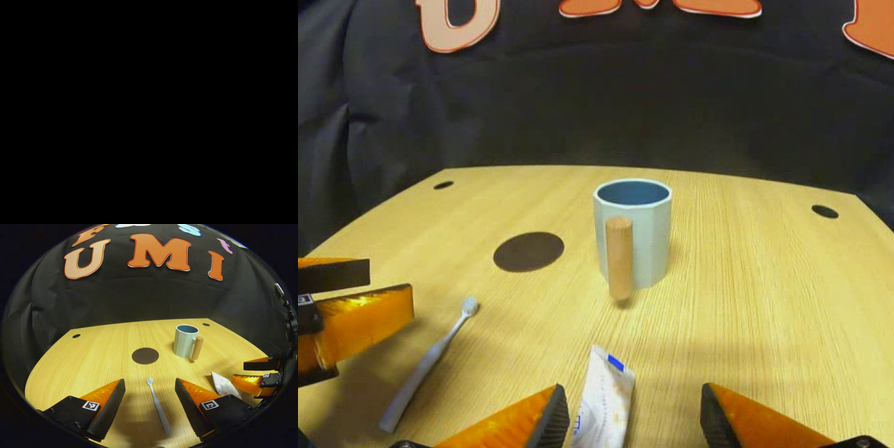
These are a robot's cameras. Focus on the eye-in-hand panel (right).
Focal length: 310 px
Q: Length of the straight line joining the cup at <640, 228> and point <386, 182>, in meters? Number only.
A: 0.770
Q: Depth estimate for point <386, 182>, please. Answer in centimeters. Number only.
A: 69.0
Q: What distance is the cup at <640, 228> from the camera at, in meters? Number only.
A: 0.251
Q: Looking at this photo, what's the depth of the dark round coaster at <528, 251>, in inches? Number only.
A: 14.3
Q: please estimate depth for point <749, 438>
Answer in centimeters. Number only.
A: 7.0
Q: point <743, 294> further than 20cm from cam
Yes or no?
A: Yes.
